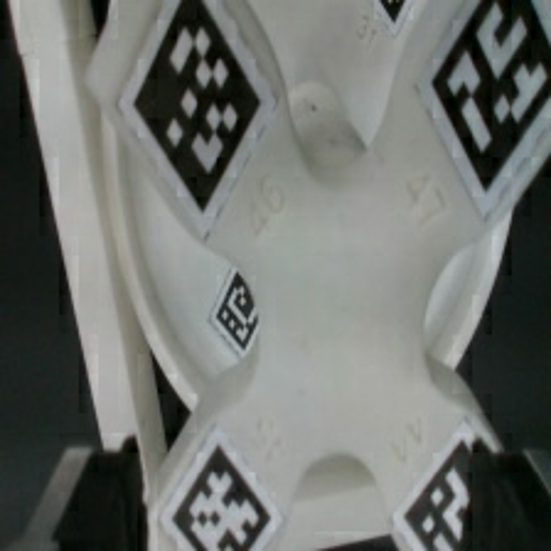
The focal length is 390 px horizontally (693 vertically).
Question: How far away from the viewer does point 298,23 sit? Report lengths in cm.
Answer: It's roughly 18.8 cm from the lens.

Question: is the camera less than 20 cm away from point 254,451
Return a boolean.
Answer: true

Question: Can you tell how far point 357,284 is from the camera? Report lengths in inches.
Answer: It's 3.6 in away.

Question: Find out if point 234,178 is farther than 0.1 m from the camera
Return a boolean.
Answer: false

